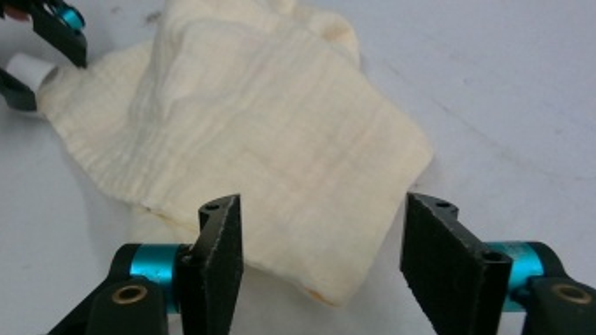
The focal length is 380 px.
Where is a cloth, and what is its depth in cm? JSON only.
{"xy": [234, 109], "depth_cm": 19.0}
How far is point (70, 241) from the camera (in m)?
0.186
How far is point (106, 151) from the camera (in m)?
0.218
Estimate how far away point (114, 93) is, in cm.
24.6
